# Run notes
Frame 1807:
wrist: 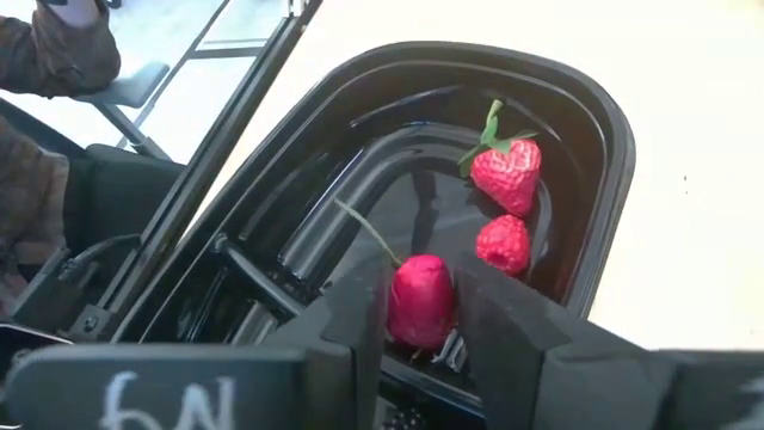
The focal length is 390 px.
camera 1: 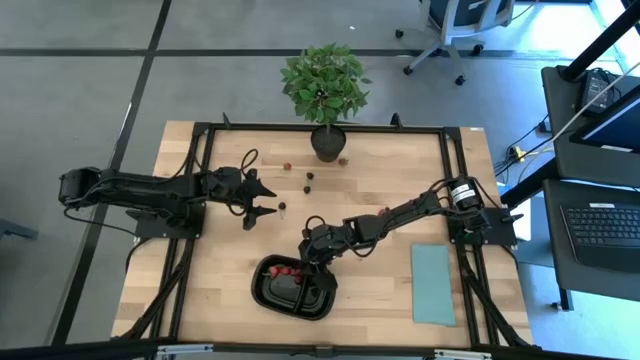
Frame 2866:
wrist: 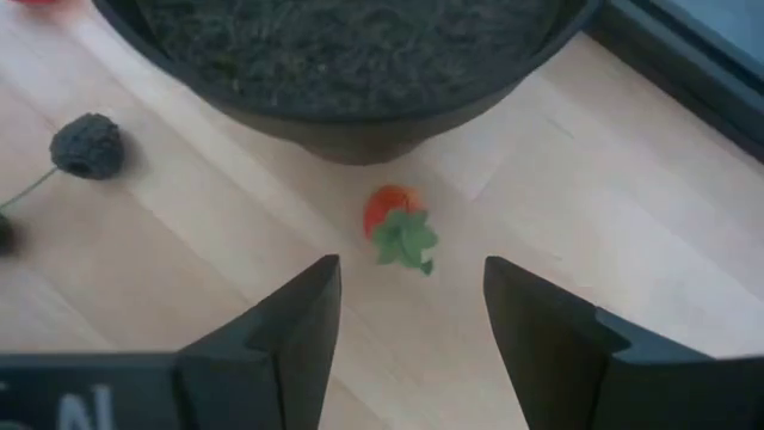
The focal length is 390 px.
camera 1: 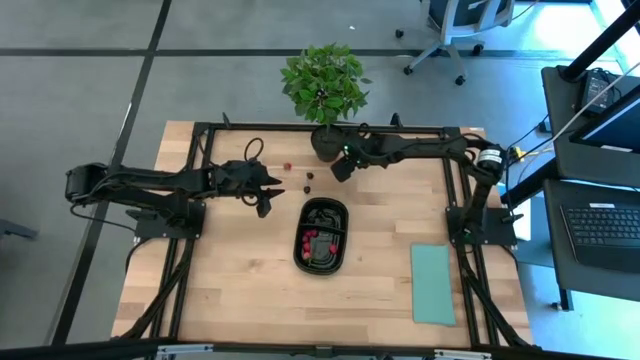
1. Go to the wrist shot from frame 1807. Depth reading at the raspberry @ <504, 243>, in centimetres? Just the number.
17.0
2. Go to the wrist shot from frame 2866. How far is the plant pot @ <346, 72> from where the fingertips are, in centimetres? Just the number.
5.8
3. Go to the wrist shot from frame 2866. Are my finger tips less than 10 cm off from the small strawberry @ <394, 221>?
Yes
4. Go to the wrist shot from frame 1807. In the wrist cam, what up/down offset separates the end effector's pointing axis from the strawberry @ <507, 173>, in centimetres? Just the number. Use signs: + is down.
-1.1
